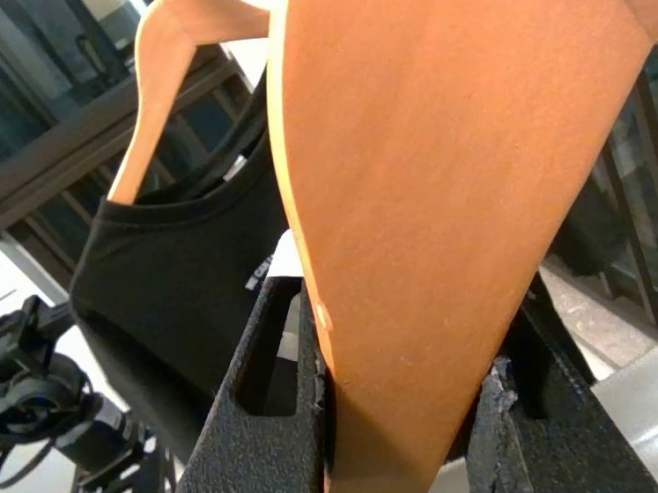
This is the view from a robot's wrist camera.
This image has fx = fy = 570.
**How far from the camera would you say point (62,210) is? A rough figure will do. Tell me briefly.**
About 1562 mm.

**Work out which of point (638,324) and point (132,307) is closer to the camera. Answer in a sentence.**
Point (132,307) is closer.

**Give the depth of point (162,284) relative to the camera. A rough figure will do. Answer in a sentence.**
It's about 521 mm away.

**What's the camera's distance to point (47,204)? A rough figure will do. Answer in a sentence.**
It's about 1547 mm away.

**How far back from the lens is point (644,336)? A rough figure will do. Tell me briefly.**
Looks like 1121 mm.

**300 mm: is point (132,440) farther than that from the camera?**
Yep

